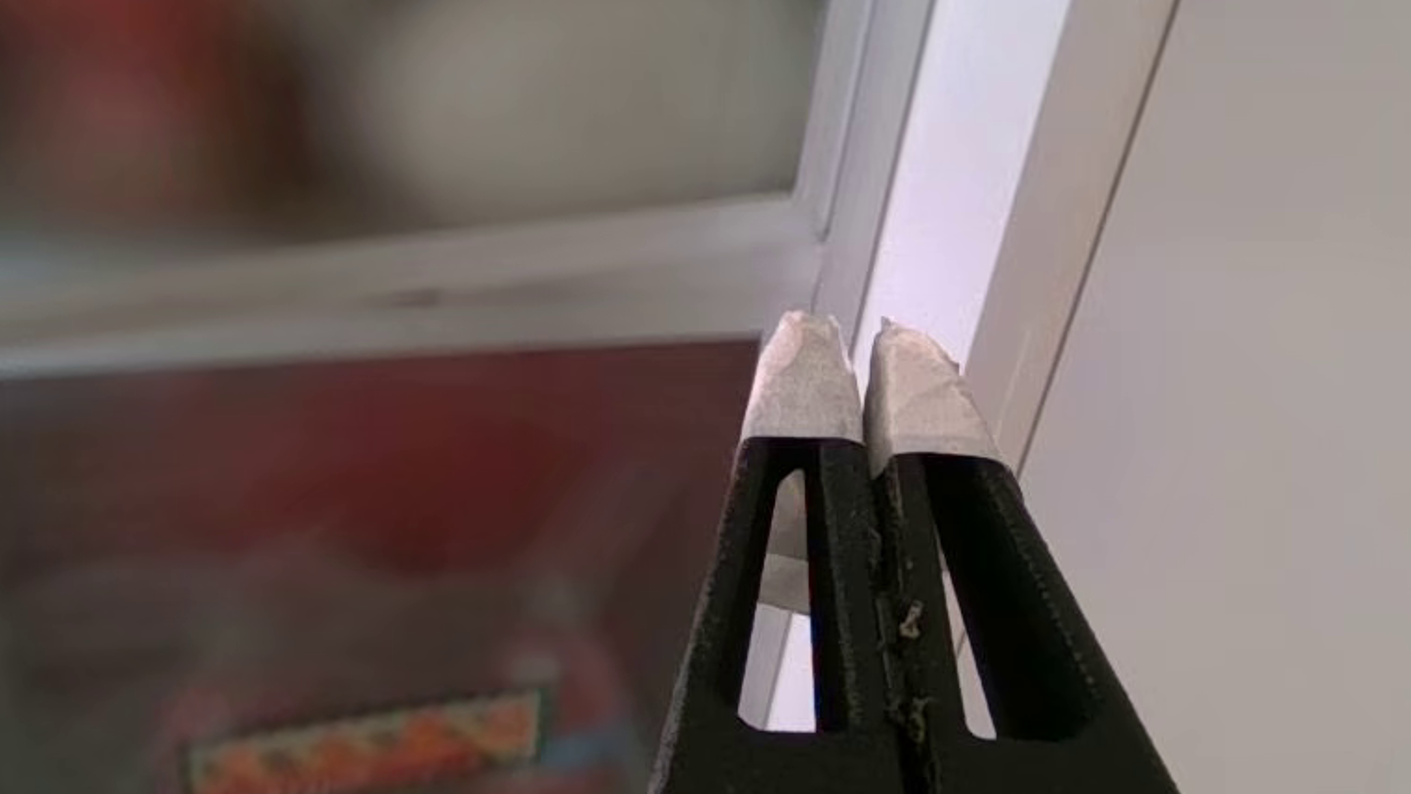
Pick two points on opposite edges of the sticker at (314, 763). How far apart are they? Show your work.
Physical size ≈ 26.3 cm
Edges: (188, 784), (542, 726)
Size in pixels = √((542 - 188)² + (784 - 726)²) = 359 px
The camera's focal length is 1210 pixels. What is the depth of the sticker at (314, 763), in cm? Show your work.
Distance from the camera = focal length × physical size / size in pixels = 1210 × 26.3 / 359 = 88.6 cm
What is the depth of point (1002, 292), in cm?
66.8
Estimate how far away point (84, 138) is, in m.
0.630
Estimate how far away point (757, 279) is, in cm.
81.0
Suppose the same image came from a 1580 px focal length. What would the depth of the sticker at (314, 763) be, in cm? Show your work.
Distance from the camera = focal length × physical size / size in pixels = 1580 × 26.3 / 359 = 115.7 cm
